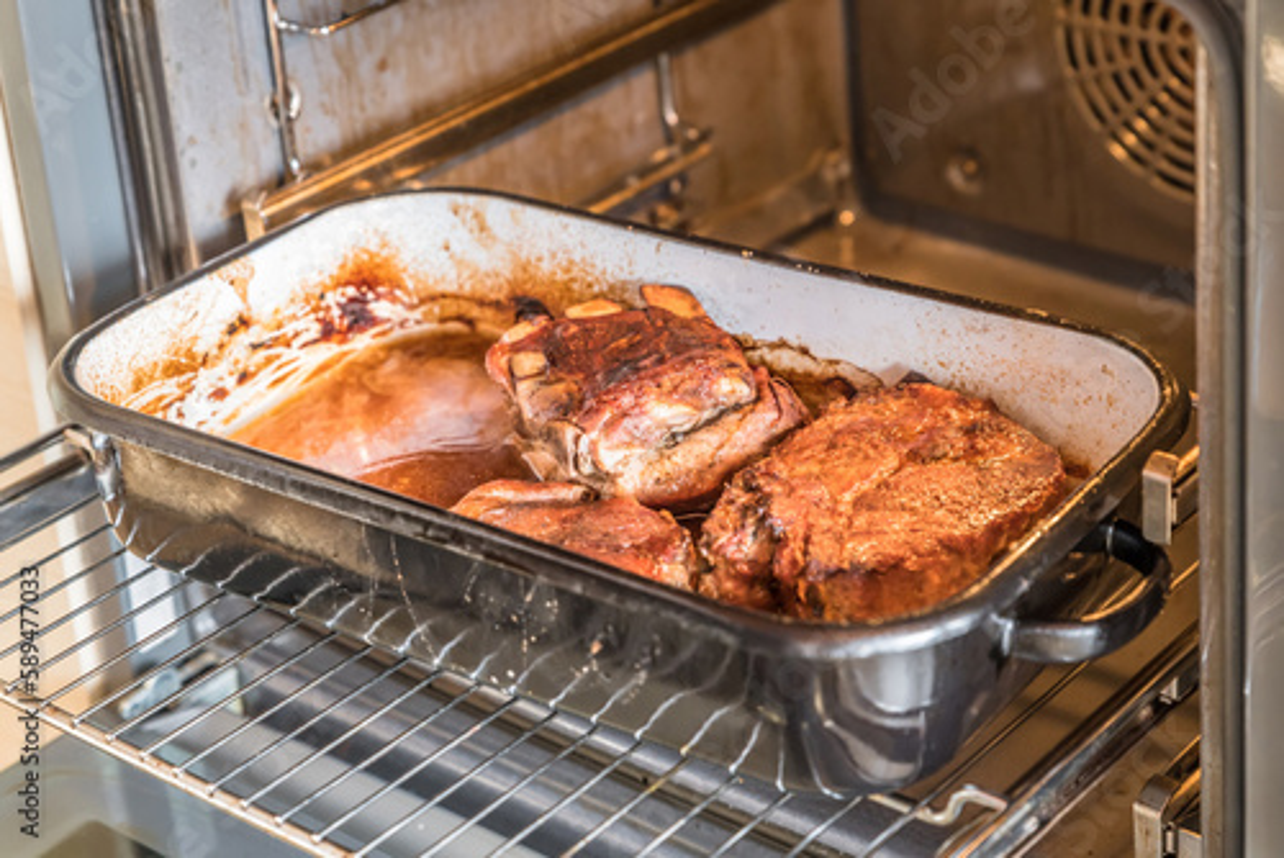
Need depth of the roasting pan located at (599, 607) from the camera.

Roughly 90.5 centimetres

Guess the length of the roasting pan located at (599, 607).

Roughly 39.8 centimetres

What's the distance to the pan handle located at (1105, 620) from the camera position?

Roughly 88.4 centimetres

